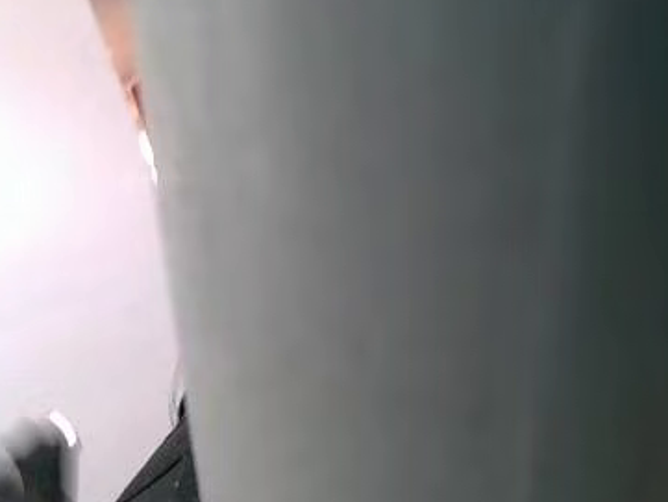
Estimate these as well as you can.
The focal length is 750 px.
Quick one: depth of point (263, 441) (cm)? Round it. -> 6 centimeters
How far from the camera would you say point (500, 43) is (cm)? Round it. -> 4 centimeters
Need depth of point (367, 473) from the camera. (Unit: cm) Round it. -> 5 centimeters
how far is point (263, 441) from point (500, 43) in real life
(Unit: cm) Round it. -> 3 centimeters
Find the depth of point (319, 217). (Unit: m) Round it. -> 0.05 meters
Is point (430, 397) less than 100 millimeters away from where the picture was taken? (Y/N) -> Y
